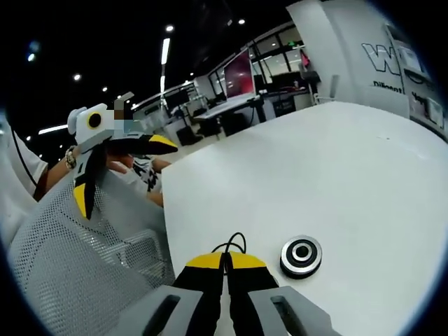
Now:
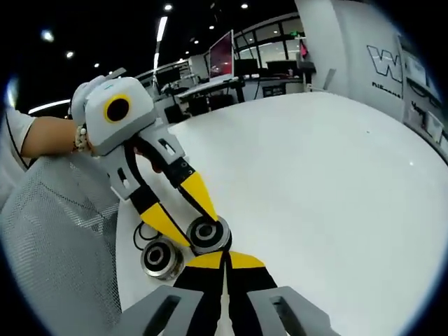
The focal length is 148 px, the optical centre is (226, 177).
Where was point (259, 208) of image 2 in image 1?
[330, 224]
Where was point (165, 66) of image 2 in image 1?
[172, 88]
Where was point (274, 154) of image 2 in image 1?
[323, 172]
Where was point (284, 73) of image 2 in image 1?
[290, 85]
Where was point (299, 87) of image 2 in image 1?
[306, 98]
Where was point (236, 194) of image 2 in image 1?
[307, 215]
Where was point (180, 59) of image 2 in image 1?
[186, 81]
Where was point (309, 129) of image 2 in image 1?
[341, 144]
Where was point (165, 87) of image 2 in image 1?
[175, 110]
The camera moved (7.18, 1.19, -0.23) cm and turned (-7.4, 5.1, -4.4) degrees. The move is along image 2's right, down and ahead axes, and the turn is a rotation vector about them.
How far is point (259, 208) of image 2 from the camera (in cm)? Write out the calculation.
Match in image 1: (330, 224)
Lens distortion: too large to triangulate
Depth: about 15.9 cm
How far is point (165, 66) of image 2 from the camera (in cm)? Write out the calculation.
Match in image 1: (172, 88)
Lens distortion: too large to triangulate
Depth: about 339.1 cm
